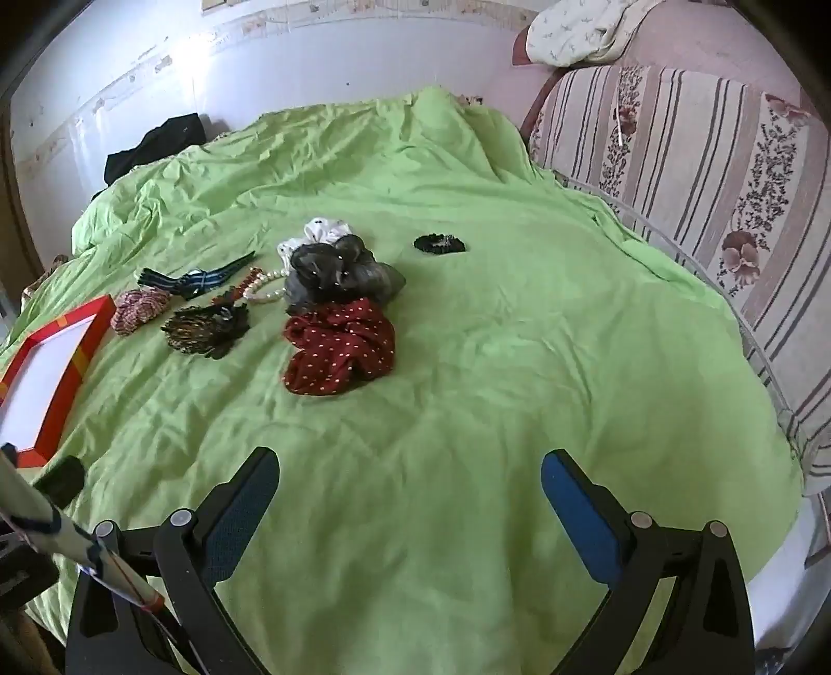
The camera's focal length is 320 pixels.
the dark red polka-dot scrunchie at (344, 343), width
Roughly is fine. -> 0.07 m
Compare the depth of the pale cloth at (321, 230) and the dark red polka-dot scrunchie at (344, 343); which is closer to the camera? -> The dark red polka-dot scrunchie
